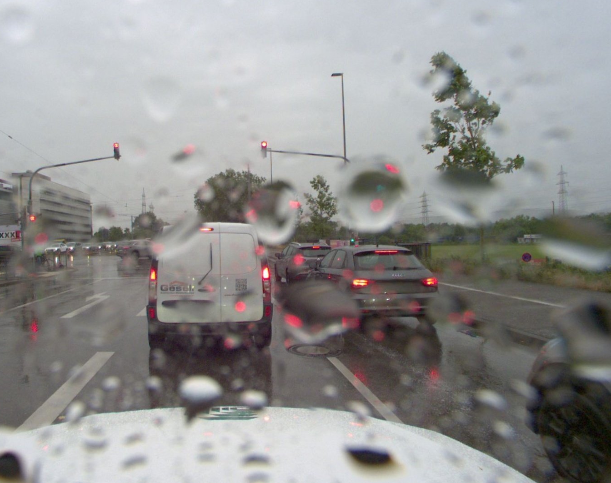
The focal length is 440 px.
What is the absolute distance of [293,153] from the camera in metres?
23.7

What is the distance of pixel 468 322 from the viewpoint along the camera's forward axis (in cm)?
844

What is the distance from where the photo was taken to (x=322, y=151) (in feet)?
78.1

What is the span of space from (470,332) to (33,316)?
21.1 m

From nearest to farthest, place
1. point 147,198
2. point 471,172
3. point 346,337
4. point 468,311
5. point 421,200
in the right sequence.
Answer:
point 147,198, point 346,337, point 468,311, point 471,172, point 421,200

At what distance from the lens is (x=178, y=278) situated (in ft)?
18.6

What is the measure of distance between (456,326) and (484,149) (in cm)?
1060

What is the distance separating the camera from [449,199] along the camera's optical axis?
19.0 m

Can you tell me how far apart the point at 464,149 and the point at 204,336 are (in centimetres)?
1470

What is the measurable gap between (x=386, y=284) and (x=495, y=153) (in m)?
11.2

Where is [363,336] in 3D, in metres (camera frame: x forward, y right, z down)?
(7.59, 0.86, 1.54)

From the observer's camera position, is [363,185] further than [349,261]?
Yes

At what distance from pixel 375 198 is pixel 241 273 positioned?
1887 cm

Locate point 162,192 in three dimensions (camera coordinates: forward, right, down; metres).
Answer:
(5.60, -1.92, -0.65)

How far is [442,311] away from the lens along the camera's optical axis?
787cm

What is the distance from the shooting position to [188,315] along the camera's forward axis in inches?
222

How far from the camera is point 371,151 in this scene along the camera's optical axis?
2369 centimetres

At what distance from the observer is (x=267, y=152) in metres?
23.0

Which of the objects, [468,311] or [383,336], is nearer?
[383,336]

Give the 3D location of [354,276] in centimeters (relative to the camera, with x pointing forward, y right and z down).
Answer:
(784, 76, 59)

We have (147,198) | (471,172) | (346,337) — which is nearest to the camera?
(147,198)

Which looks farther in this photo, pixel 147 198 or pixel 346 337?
pixel 346 337

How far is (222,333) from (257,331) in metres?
0.48
